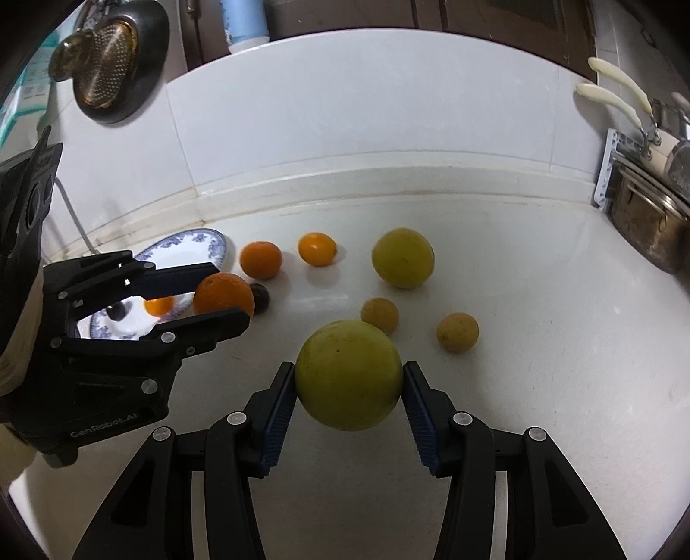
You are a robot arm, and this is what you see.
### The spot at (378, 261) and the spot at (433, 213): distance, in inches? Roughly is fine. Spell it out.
Six inches.

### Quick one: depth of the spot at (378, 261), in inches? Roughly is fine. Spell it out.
Eight inches.

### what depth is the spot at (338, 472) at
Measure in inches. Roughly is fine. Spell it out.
Five inches.

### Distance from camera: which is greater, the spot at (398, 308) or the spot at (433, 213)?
The spot at (433, 213).

